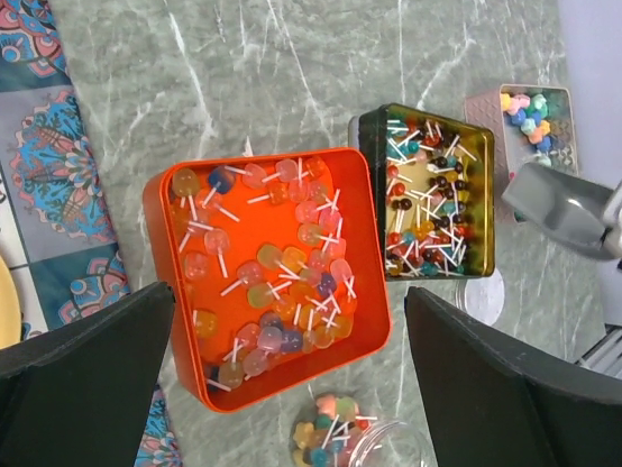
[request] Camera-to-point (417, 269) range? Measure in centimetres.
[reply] 48.1
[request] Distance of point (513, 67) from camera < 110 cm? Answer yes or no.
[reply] yes
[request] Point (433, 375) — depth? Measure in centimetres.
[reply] 11.9
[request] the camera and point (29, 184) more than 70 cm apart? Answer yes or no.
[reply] no
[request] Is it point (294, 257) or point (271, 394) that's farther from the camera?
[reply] point (294, 257)
